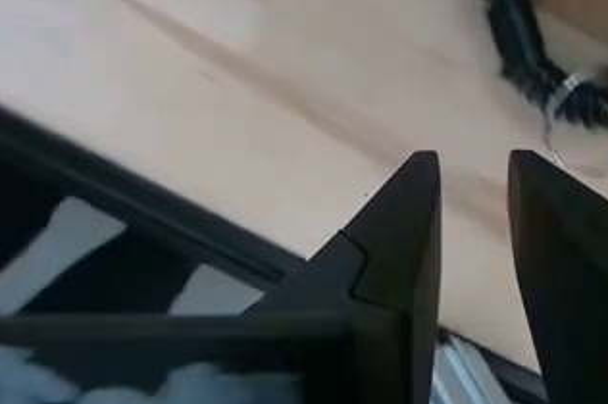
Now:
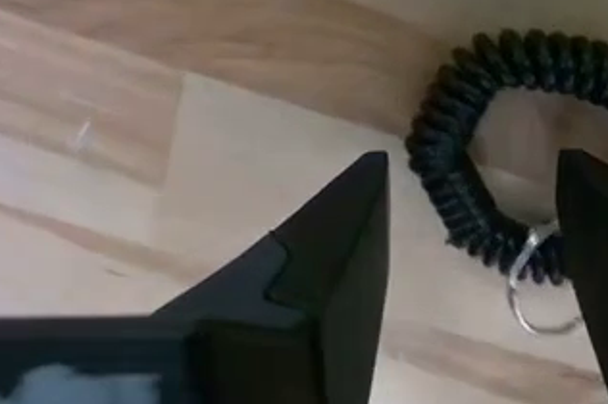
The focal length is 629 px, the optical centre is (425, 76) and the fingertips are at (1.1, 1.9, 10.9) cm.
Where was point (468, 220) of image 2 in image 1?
[519, 56]
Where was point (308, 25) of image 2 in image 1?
out of view
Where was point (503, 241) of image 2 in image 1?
[546, 81]
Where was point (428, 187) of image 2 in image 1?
[489, 16]
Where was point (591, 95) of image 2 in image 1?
out of view
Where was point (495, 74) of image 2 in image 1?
out of view
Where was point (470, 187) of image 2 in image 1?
[525, 27]
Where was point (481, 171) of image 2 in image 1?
[537, 12]
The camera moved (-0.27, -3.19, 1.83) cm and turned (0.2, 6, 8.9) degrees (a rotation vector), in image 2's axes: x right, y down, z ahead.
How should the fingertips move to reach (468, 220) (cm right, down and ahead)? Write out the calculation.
Match in image 1: (519, 56)
Lens distortion: small
Corrected for the turn = (519, 56) rotated by (-0.2, -6, -8.9) degrees = (449, 49)
Parallax in y = 49 - 220 = -171 px
Pixels from centre = 49 - 76 = -27 px
Depth = (focal length × move down - pixels from centre × move ahead) / parallax = (629 × (-3.19) - (-27) × 1.83) / (-171) = (-2006.51 - (-49.41)) / (-171) = -1957.1 / (-171) = 11.4 cm
Right of the camera = (x - centre x) × depth / focal length = (468 - 425) × 11.4 / 629 = 0.8 cm
Down from the camera = (y - centre y) × depth / focal length = (220 - 76) × 11.4 / 629 = 2.6 cm
From the fingertips = (right, down, depth) - fingertips = (0.8, 2.6, 11.4) - (1.1, 1.9, 10.9) = (-0.3, 0.7, 0.5) cm
If I closed now, would that point be between the fingertips? yes
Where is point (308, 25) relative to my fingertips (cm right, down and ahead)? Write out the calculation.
Match in image 1: out of view, so can't triangulate
Depth by eye ≈ 10.5 cm
Right of the camera = (x - centre x) × depth / focal length = (308 - 425) × 10.5 / 629 = -2.0 cm
Down from the camera = (y - centre y) × depth / focal length = (25 - 76) × 10.5 / 629 = -0.9 cm
From the fingertips = (right, down, depth) - fingertips = (-2.0, -0.9, 10.5) - (1.1, 1.9, 10.9) = (-3.1, -2.8, -0.4) cm
If I closed now, would that point be between the fingertips? no
